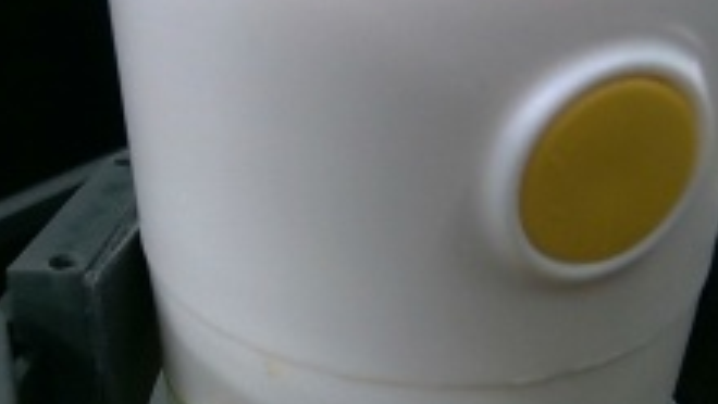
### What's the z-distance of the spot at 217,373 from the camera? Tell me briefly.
Maybe 6.8 cm.

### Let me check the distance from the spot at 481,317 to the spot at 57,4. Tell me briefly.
My estimate is 138.7 cm.

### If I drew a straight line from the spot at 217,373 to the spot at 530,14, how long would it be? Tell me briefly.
Close to 4.4 cm.

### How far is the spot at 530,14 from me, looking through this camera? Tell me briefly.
Its depth is about 4.6 cm.

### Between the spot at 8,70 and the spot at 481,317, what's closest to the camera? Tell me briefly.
The spot at 481,317 is closer.

